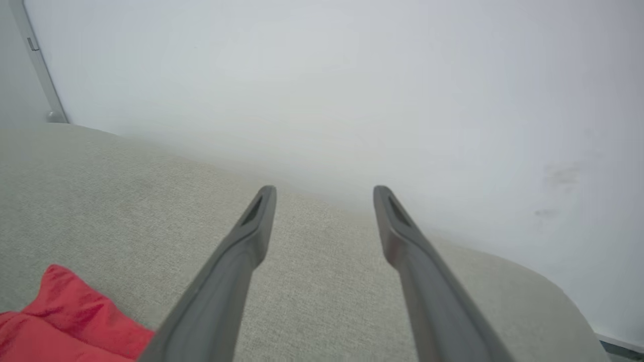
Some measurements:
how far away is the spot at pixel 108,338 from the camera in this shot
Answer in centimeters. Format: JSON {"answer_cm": 19.6}
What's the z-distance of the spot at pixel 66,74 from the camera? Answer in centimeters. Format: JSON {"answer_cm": 70.7}
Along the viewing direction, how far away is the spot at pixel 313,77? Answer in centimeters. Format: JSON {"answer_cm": 50.4}
